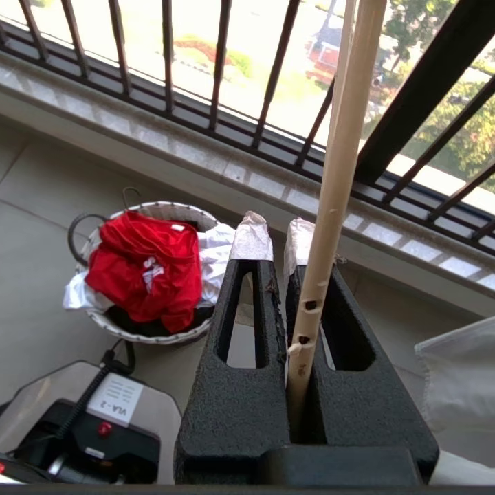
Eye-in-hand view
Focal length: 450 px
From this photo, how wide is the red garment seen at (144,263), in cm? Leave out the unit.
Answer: 26.3
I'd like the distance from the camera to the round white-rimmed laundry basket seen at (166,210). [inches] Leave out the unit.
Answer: 44.9
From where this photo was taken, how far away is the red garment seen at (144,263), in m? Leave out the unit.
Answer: 1.007
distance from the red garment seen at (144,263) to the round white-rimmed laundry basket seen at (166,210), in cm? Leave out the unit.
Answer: 18.7
